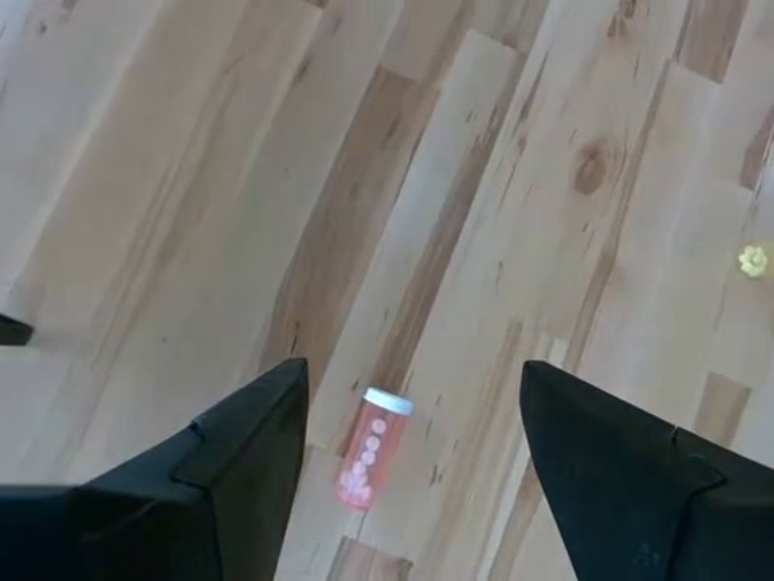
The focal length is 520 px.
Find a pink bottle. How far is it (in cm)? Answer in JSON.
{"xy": [370, 447], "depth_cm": 29.8}
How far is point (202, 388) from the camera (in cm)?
29.6
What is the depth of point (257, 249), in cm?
30.8
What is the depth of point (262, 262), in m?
0.308
